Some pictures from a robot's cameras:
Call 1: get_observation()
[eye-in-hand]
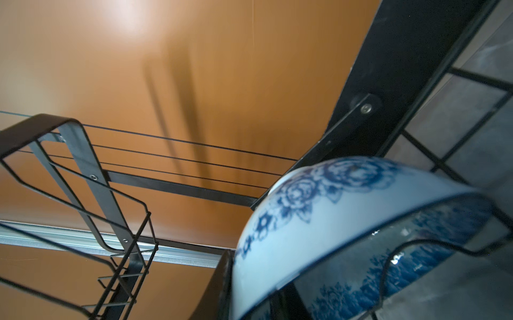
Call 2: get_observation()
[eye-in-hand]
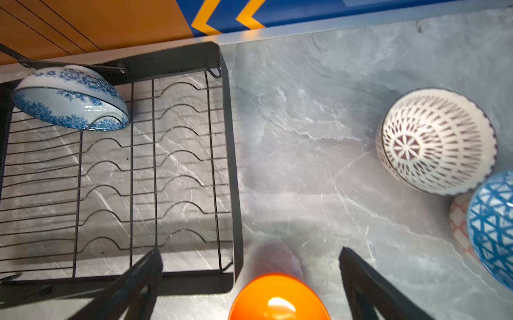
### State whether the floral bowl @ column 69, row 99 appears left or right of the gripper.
Left, I think.

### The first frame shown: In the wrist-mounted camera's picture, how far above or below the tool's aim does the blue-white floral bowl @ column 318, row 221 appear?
About 1.7 in up.

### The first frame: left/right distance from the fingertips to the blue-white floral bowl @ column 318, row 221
Roughly 0.9 in to the right for the blue-white floral bowl @ column 318, row 221.

